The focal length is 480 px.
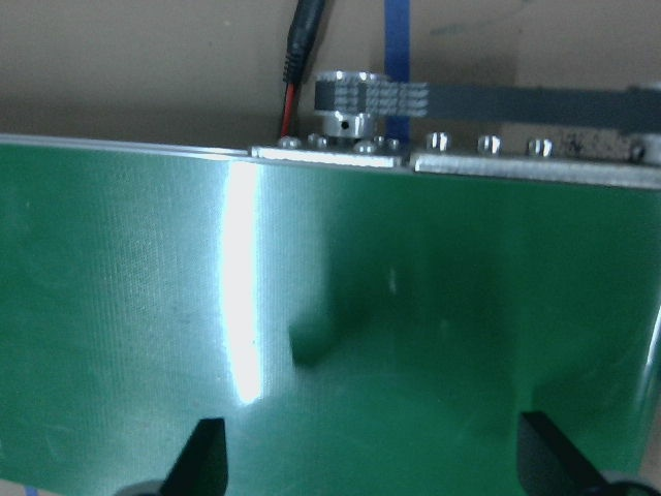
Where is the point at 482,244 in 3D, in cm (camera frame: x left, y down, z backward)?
(-4.3, 0.0, -14.1)

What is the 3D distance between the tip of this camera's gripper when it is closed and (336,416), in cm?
1.3

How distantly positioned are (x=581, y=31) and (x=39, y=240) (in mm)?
219

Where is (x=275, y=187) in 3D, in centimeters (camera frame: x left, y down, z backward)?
(1.9, -1.8, -15.1)

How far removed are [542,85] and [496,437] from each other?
134mm

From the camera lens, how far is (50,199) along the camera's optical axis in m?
0.171

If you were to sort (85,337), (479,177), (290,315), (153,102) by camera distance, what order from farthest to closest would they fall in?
(153,102)
(85,337)
(290,315)
(479,177)

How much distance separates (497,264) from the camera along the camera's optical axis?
142 mm

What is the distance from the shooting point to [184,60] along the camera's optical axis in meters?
0.220

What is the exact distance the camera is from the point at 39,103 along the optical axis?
0.797 feet

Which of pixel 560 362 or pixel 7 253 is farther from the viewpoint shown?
pixel 7 253

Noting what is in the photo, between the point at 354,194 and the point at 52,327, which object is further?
the point at 52,327

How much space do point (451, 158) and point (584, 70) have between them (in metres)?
0.083

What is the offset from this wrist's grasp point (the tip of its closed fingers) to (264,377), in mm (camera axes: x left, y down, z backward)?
(36, -13, -9)

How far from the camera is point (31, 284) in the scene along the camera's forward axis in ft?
0.597

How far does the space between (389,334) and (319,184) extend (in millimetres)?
53

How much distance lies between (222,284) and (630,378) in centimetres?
13.1

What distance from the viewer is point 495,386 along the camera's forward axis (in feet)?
0.495

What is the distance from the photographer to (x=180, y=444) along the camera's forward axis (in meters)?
0.183

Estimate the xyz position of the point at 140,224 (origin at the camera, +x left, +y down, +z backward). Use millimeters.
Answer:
(67, -7, -164)

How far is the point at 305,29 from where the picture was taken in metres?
0.196

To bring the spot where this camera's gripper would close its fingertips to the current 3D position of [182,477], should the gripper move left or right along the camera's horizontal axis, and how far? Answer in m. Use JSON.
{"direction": "left", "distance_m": 0.047}

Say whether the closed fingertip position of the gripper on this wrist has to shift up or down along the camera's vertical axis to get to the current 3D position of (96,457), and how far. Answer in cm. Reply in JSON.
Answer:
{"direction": "down", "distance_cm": 2.7}

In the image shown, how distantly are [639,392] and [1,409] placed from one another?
0.798ft

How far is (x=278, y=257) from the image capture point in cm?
15.7

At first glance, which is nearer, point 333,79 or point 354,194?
point 354,194

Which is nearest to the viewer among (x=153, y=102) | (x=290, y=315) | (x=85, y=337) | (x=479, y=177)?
(x=479, y=177)
